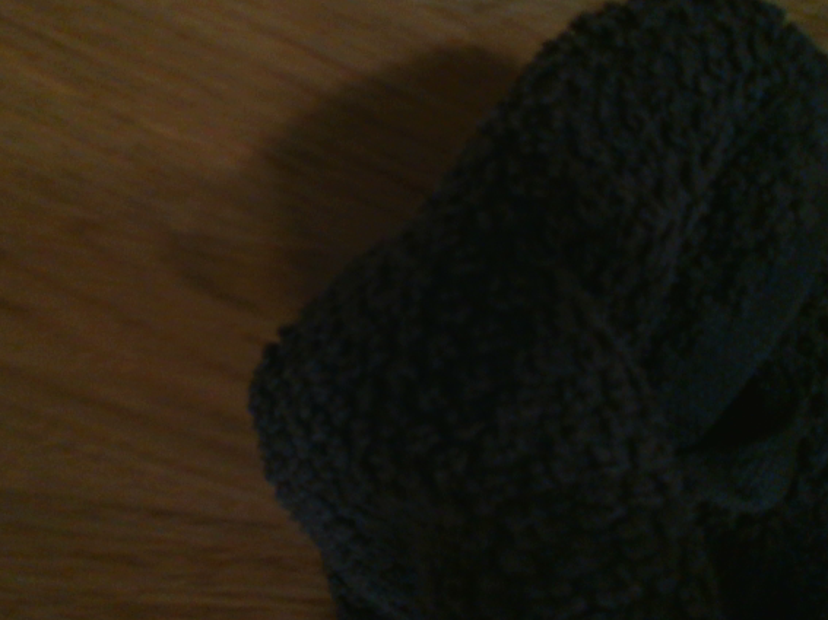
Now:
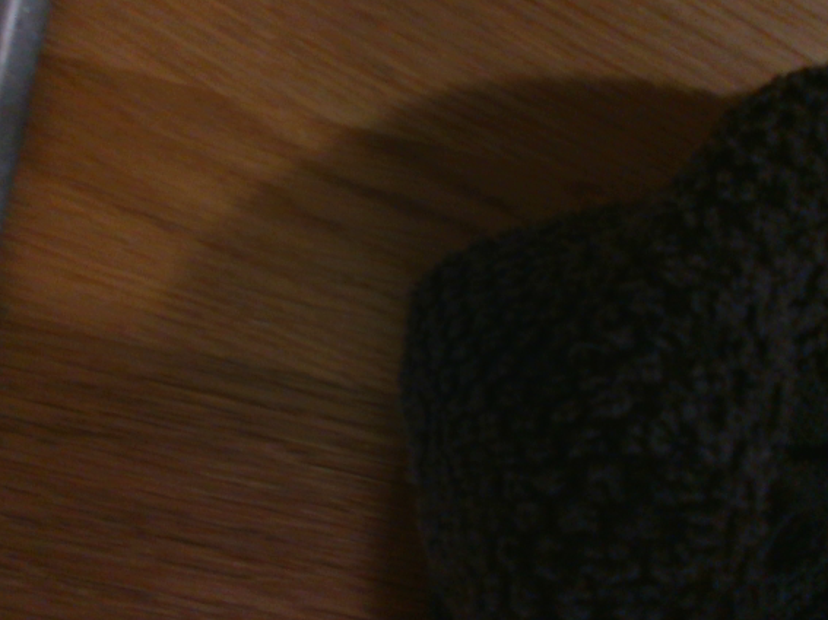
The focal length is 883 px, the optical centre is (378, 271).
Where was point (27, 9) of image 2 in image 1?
out of view
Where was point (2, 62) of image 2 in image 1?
out of view
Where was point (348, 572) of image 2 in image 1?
out of view
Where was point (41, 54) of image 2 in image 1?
out of view
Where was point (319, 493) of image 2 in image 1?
out of view
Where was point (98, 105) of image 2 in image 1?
out of view
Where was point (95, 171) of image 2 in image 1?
out of view
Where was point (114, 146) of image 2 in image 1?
out of view
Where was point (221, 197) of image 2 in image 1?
out of view
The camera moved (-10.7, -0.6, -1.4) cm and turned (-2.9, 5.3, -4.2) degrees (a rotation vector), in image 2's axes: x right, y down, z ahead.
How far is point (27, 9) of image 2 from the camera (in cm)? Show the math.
In image 1: out of view, so can't triangulate
Estimated depth ≈ 15.1 cm
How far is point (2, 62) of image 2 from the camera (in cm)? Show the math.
In image 1: out of view, so can't triangulate
Estimated depth ≈ 15.0 cm
